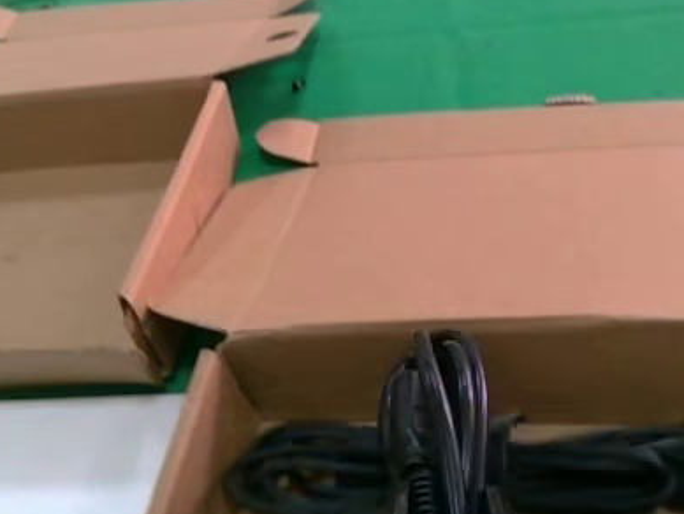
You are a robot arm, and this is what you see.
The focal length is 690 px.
Operator: What is the true 3D distance from the spot at pixel column 32, row 76 to the spot at pixel column 540, row 491?
Robot: Roughly 16.7 inches.
Operator: whats closer to the camera the spot at pixel column 324, row 199 or the spot at pixel column 616, row 231
Robot: The spot at pixel column 616, row 231.
Operator: I want to know how far the spot at pixel column 540, row 491 is from the camera.
Robot: Roughly 10.1 inches.
Operator: Which one is more distant from the lens: the spot at pixel column 32, row 76 or the spot at pixel column 567, row 279?
Robot: The spot at pixel column 32, row 76.
Operator: What depth would a depth sensor at the camera report for the spot at pixel column 651, row 391?
Robot: Roughly 10.6 inches.
Operator: Depth of the spot at pixel column 647, row 314 from the viewer?
Robot: Roughly 10.1 inches.
Operator: The spot at pixel column 567, row 279 and the spot at pixel column 647, row 314: distance?
Robot: Roughly 1.6 inches.
